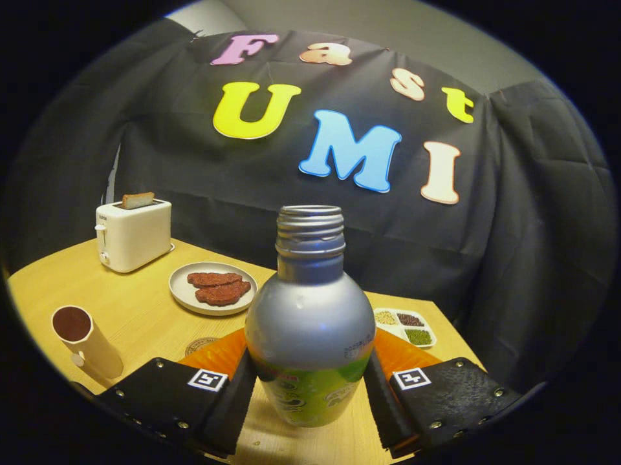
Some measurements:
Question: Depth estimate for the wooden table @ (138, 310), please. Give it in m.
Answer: about 0.279 m

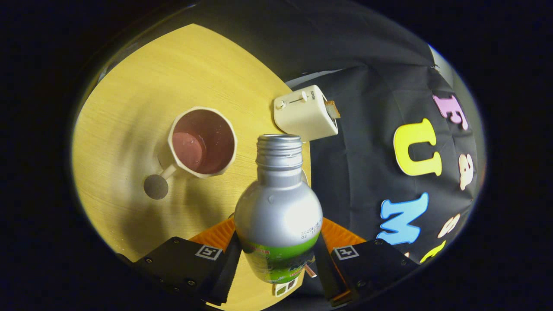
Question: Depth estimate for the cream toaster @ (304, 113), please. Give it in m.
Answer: about 0.400 m

